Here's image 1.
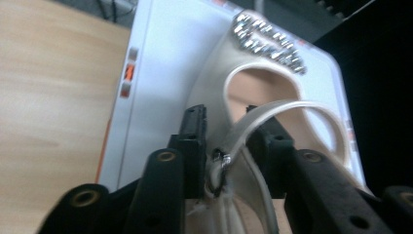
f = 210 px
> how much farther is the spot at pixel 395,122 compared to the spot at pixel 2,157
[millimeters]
~602 millimetres
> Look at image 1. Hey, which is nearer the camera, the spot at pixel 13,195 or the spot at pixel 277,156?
the spot at pixel 277,156
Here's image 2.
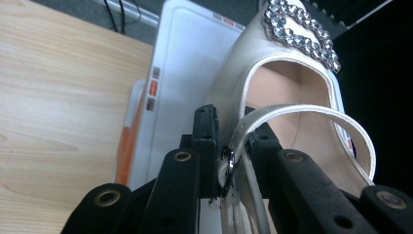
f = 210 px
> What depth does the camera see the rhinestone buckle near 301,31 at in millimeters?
~170 millimetres
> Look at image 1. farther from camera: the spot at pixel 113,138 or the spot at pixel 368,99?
the spot at pixel 368,99
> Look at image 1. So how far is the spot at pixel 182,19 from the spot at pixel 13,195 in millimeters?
~243 millimetres
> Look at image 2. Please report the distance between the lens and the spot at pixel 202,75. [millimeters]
~181 millimetres
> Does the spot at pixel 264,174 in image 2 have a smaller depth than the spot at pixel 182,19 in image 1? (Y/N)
Y
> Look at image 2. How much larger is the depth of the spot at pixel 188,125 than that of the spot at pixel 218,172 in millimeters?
~79 millimetres
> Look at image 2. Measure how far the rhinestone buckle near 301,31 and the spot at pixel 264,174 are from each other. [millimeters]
~139 millimetres
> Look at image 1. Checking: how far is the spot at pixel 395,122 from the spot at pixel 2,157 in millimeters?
~1128 millimetres
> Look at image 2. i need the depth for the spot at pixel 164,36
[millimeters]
~175 millimetres
